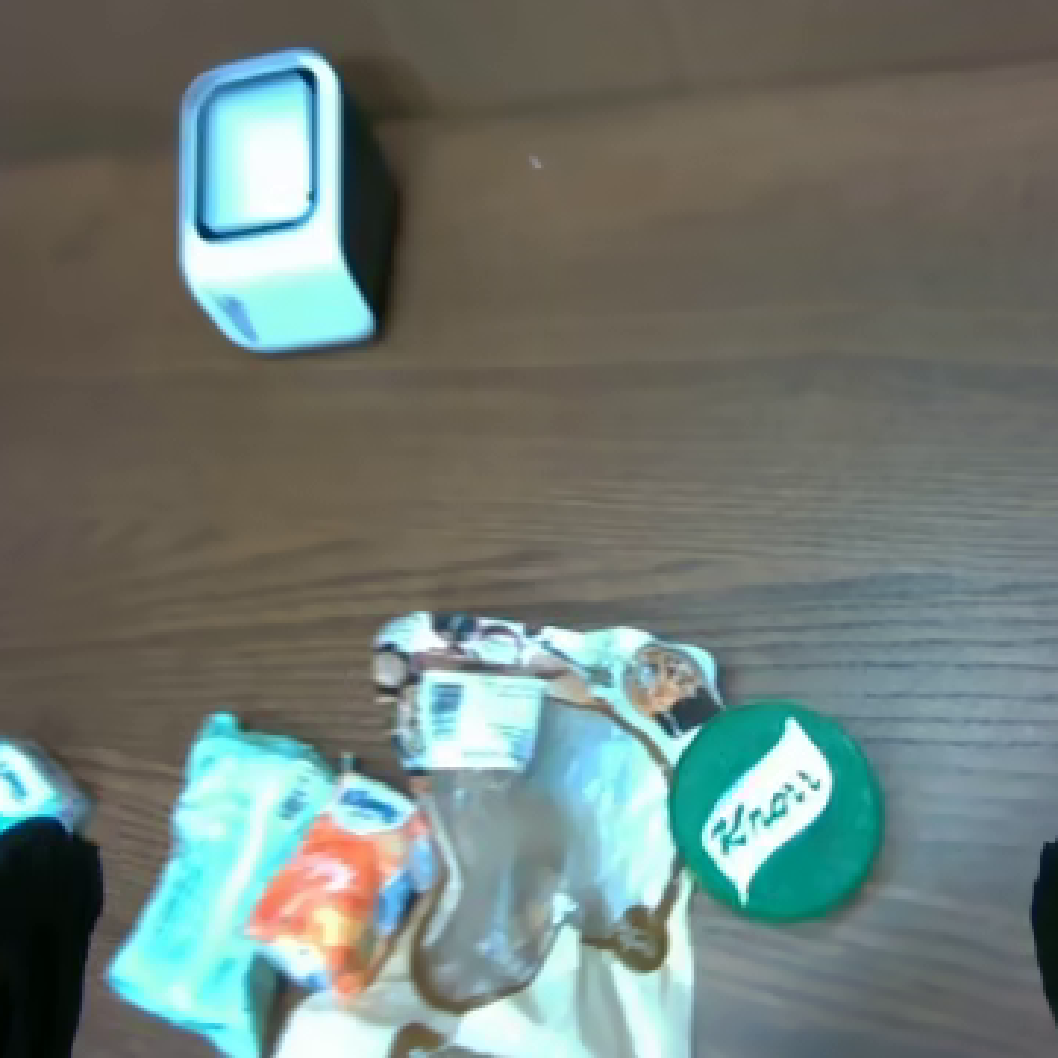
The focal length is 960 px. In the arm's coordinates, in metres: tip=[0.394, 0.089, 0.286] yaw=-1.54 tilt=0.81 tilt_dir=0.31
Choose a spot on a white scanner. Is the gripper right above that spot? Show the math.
White scanner: at (277, 198)
Going straight down, the gripper lands at: (778, 866)
Offset right in the image ~ -0.222 m
Offset up in the image ~ 0.301 m
Image right, in the arm's axes = (cos(yaw), sin(yaw)) = (cos(-1.54), sin(-1.54)) = (0.031, -1.000)
Image up, in the arm's axes = (-sin(yaw), cos(yaw)) = (1.000, 0.031)
Move = offset right * image right + offset up * image up = -0.222 * (0.031, -1.000) + 0.301 * (1.000, 0.031) = (0.294, 0.231) m
Goal = tip + move = (0.394, 0.089) + (0.294, 0.231) = (0.688, 0.320) m
Distance to move = sqrt(0.294**2 + 0.231**2) = 0.374 m
Lined up (within 0.02 m)? 0.374 >= 0.02, so no
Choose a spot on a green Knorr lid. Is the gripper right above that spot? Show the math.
Green Knorr lid: at (771, 809)
Going straight down, the gripper lands at: (778, 866)
Offset right in the image ~ -0.001 m
Offset up in the image ~ 0.016 m
Image right, in the arm's axes = (cos(yaw), sin(yaw)) = (cos(-1.54), sin(-1.54)) = (0.031, -1.000)
Image up, in the arm's axes = (-sin(yaw), cos(yaw)) = (1.000, 0.031)
Move = offset right * image right + offset up * image up = -0.001 * (0.031, -1.000) + 0.016 * (1.000, 0.031) = (0.016, 0.001) m
Goal = tip + move = (0.394, 0.089) + (0.016, 0.001) = (0.410, 0.090) m
Distance to move = sqrt(0.016**2 + 0.001**2) = 0.016 m
Lined up (within 0.02 m)? 0.016 < 0.02, so yes
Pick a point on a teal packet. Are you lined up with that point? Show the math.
Teal packet: at (236, 856)
Going straight down, the gripper lands at: (778, 866)
Offset right in the image ~ -0.232 m
Offset up in the image ~ 0.001 m
Image right, in the arm's axes = (cos(yaw), sin(yaw)) = (cos(-1.54), sin(-1.54)) = (0.031, -1.000)
Image up, in the arm's axes = (-sin(yaw), cos(yaw)) = (1.000, 0.031)
Move = offset right * image right + offset up * image up = -0.232 * (0.031, -1.000) + 0.001 * (1.000, 0.031) = (-0.006, 0.232) m
Goal = tip + move = (0.394, 0.089) + (-0.006, 0.232) = (0.388, 0.321) m
Distance to move = sqrt((-0.006)**2 + 0.232**2) = 0.232 m
Lined up (within 0.02 m)? 0.232 >= 0.02, so no
